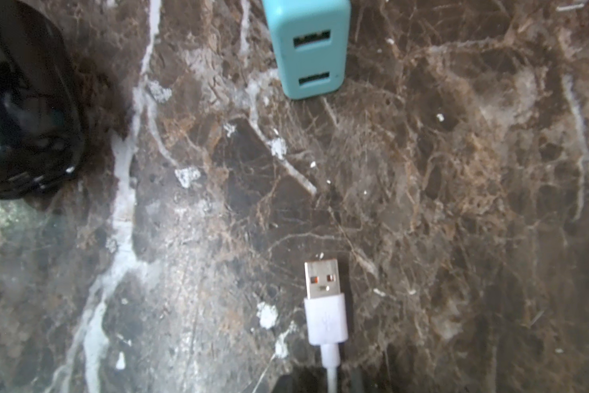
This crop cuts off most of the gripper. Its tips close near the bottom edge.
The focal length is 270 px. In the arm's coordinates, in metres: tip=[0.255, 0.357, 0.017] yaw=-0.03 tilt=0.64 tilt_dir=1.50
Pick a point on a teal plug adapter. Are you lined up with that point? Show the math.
Teal plug adapter: at (309, 24)
Where the gripper would land if lowered straight down: (324, 385)
Offset right in the picture ≈ -0.006 m
Offset up in the picture ≈ 0.109 m
Picture right, in the arm's axes = (cos(yaw), sin(yaw)) = (cos(-0.03), sin(-0.03)) = (1.000, -0.030)
Picture up, in the arm's axes = (-sin(yaw), cos(yaw)) = (0.030, 1.000)
Move = offset right · picture right + offset up · picture up = -0.006 · (1.000, -0.030) + 0.109 · (0.030, 1.000) = (-0.003, 0.109) m
New position = tip + move = (0.255, 0.357) + (-0.003, 0.109) = (0.252, 0.466) m
Distance to move = √((-0.003)² + 0.109²) = 0.109 m
Lined up (within 0.02 m)? 0.109 ≥ 0.02, so no
